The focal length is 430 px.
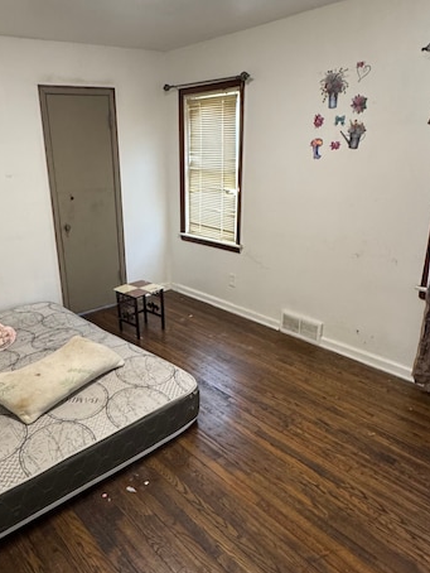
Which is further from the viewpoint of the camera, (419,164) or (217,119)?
(217,119)

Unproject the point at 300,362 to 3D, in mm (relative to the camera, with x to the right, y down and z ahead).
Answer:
(609, 569, 3322)

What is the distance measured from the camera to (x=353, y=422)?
8.76 feet

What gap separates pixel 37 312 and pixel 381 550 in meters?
2.81

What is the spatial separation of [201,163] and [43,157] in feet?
4.92

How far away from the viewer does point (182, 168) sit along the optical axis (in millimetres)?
4319

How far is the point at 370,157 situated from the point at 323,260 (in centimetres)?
81

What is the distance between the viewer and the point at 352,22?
2.90 m

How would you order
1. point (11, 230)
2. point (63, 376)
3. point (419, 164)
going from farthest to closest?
1. point (11, 230)
2. point (419, 164)
3. point (63, 376)

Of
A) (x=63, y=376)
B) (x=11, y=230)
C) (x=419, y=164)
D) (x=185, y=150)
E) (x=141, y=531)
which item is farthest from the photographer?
(x=185, y=150)

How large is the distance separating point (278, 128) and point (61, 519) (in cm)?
305

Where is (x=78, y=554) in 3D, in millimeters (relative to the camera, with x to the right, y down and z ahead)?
(-577, 1118, 1716)

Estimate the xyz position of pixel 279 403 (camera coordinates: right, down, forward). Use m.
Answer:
(0.38, 0.74, 2.81)

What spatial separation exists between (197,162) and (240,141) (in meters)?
0.63

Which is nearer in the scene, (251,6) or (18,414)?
(18,414)

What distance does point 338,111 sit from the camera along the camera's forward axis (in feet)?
10.2

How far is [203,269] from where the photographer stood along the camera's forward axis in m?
4.44

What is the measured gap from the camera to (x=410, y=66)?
273 cm

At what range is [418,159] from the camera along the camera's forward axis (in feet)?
9.25

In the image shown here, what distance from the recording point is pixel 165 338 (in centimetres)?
364

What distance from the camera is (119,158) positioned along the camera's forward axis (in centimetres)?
403

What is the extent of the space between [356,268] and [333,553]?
195 cm

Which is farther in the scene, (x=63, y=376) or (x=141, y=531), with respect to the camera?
(x=63, y=376)
